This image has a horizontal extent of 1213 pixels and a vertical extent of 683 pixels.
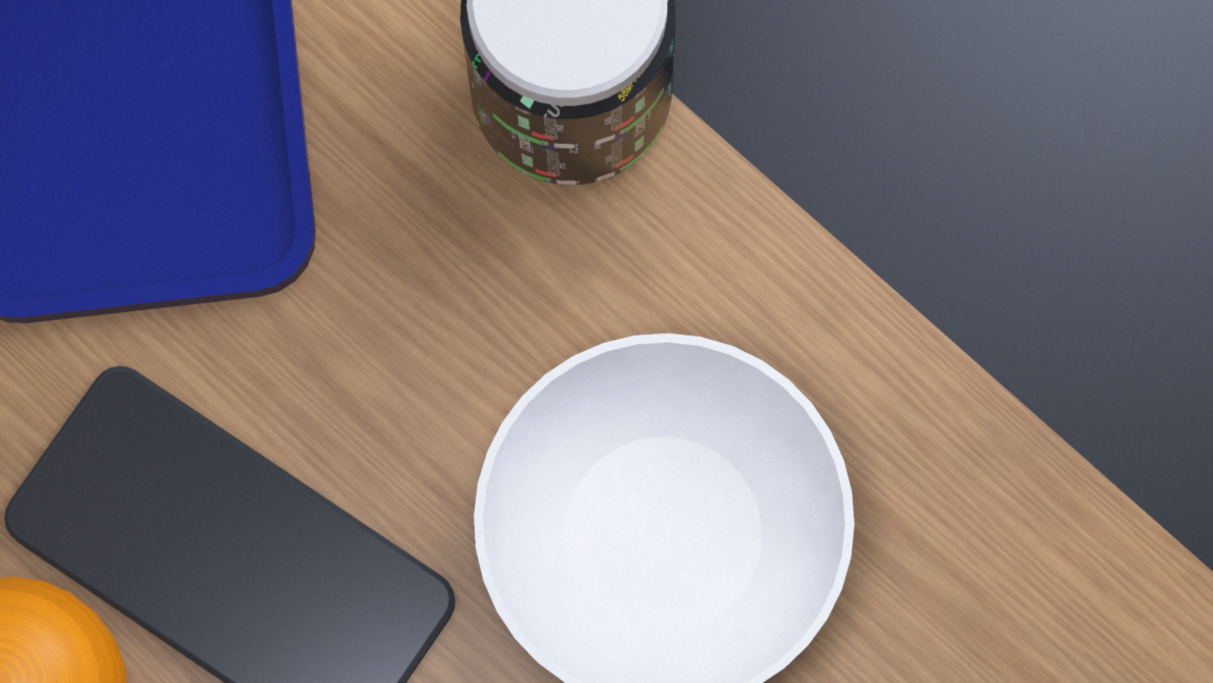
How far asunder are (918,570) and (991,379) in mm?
71

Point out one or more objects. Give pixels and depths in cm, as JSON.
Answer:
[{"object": "bowl", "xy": [664, 516], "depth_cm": 147.3}]

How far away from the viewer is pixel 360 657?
4.790 feet

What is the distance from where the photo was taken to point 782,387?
1.45m

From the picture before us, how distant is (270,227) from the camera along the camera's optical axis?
58.76 inches

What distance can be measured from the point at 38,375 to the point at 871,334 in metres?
0.29

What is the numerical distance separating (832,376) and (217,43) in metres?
0.24

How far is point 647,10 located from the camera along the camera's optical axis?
1382mm

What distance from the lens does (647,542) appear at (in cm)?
147.1

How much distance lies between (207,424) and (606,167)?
0.16 meters

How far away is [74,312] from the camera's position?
4.859 ft

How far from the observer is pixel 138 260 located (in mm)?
1490

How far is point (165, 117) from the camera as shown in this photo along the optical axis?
1500 mm

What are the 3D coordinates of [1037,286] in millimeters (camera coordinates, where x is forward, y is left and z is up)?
(1492, -148, 19)

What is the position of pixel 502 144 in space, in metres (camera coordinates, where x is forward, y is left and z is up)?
(1.469, 0.035, 0.067)
